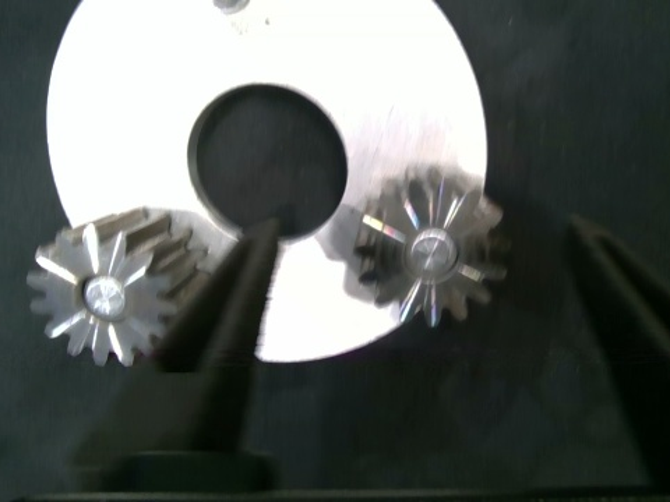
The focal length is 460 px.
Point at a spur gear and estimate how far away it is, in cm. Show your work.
Position in the image: (116, 279)
Opposite edges: (68, 334), (161, 212)
Size in pixels = √((161 − 68)² + (334 − 212)²) = 153 px
Actual size ≈ 4.3 cm
Distance = focal length × actual size / size in pixels = 460 × 4.3 / 153 = 12.9 cm
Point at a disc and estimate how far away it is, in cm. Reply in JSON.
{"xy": [157, 55], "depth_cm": 13.3}
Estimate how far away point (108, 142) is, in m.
0.140
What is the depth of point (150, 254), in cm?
12.5
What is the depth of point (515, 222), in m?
0.154
